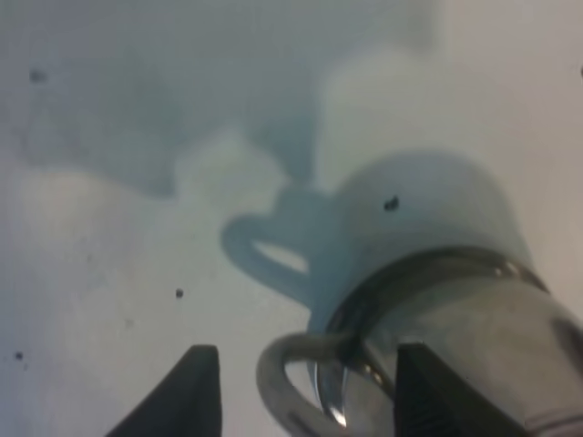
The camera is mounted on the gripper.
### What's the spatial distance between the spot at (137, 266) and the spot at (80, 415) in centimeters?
around 6.4 cm

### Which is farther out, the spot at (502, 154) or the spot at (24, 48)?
the spot at (502, 154)

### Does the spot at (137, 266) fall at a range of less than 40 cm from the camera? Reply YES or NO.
YES

